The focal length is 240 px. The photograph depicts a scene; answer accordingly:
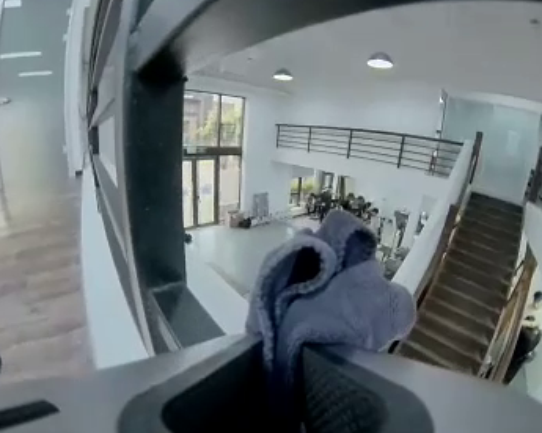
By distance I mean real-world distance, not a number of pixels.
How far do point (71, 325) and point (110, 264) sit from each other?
283mm

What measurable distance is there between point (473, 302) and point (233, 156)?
7.91 m

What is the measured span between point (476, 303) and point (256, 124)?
8.06 m

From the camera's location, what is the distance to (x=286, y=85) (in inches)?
308.42

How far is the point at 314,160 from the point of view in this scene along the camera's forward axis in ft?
25.24

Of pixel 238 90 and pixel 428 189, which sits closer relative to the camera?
pixel 428 189

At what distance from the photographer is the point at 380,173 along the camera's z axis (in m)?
6.08

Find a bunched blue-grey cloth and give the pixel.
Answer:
(327, 286)

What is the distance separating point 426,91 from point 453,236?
3.67 metres

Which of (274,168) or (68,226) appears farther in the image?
(274,168)

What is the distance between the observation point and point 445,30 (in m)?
3.94

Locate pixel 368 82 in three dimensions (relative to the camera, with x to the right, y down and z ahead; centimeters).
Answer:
(279.0, -389.4, 605.4)

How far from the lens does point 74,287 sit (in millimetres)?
734

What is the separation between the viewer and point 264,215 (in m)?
9.53

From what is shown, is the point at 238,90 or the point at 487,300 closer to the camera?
the point at 487,300

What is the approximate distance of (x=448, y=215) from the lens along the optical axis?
10.720 ft

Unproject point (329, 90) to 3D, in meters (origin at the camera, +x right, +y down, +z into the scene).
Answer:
(1.862, -4.100, 7.055)

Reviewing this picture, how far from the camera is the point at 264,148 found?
8.72 m
